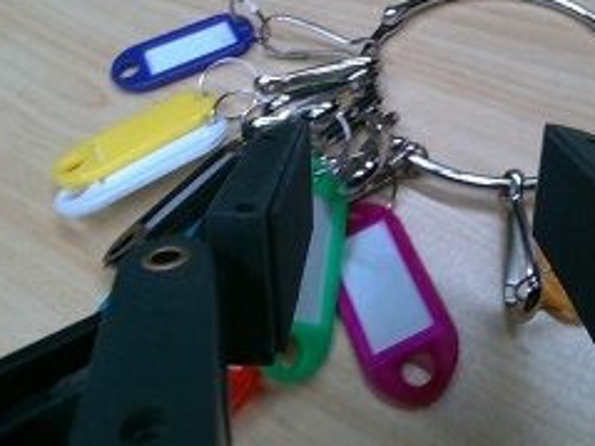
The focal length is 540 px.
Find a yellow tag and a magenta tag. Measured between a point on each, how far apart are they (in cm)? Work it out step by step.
Yellow tag: at (158, 125), depth ≈ 15.0 cm
Magenta tag: at (394, 315), depth ≈ 12.0 cm
Offset across the image ≈ 7.8 cm
Depth offset = 15.0 - 12.0 = 3.0 cm
Distance = sqrt(offset across the image^2 + depth offset^2) = sqrt(7.8^2 + 3.0^2) = 8.4 cm
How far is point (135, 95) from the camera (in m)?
0.168
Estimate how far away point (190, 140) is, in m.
0.146
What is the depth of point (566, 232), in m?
0.090
